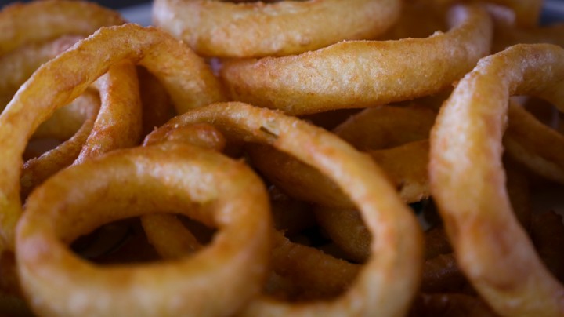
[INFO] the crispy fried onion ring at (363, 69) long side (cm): 7.2
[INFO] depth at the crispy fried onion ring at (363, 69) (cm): 24.8
